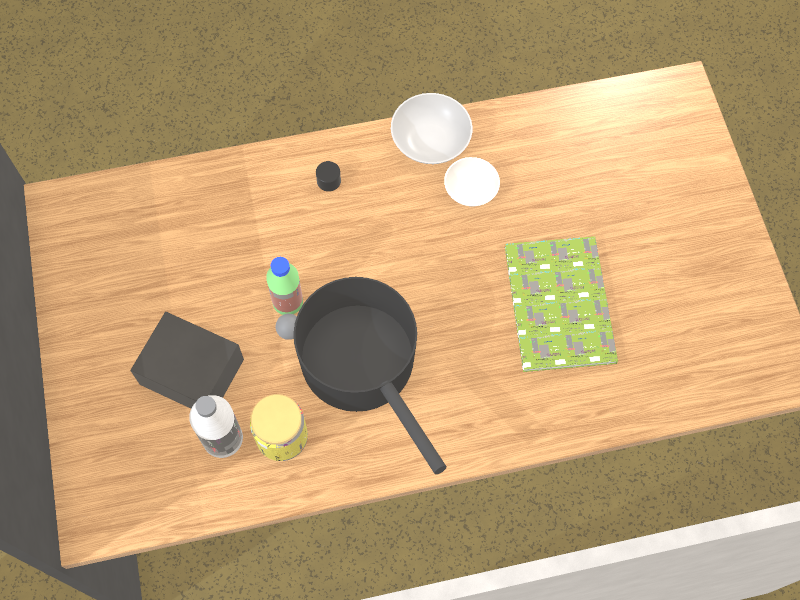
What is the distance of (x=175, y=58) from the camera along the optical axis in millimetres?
2830

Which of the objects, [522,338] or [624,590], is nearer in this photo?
[624,590]

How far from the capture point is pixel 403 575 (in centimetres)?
232.7

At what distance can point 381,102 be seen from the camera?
109.68 inches

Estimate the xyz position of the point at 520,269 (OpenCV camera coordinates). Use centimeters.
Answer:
(21.2, -5.4, 190.1)

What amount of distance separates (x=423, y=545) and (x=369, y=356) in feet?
2.22

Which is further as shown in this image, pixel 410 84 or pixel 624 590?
pixel 410 84

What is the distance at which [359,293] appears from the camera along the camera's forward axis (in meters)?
1.83

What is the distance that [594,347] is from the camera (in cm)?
184.7

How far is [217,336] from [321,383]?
20.2 cm

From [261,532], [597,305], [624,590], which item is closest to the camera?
[624,590]

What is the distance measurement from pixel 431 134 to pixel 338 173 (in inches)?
7.90

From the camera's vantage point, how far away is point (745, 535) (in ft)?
3.88

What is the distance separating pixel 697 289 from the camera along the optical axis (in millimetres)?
1906

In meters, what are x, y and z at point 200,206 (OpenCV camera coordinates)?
(-0.361, -0.169, 1.957)

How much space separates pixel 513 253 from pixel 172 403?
64.5 cm

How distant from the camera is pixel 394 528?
7.762 ft
